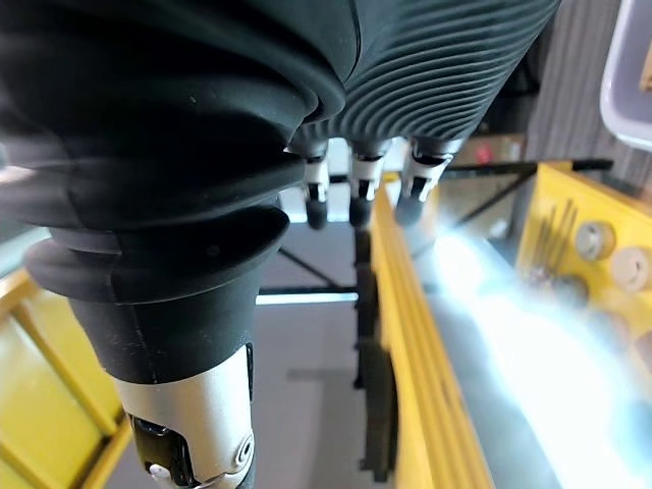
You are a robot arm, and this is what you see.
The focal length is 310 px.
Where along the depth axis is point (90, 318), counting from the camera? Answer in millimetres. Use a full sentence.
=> Measured from the camera, point (90, 318) is 66 millimetres away.
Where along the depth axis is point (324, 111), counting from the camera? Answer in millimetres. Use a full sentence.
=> Measured from the camera, point (324, 111) is 72 millimetres away.
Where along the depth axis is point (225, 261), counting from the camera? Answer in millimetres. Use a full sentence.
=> Measured from the camera, point (225, 261) is 64 millimetres away.
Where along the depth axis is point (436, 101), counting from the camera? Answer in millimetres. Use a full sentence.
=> Measured from the camera, point (436, 101) is 89 millimetres away.
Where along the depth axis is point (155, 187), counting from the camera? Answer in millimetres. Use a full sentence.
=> Measured from the camera, point (155, 187) is 52 millimetres away.
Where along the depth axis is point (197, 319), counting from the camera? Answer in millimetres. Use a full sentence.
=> Measured from the camera, point (197, 319) is 70 millimetres away.
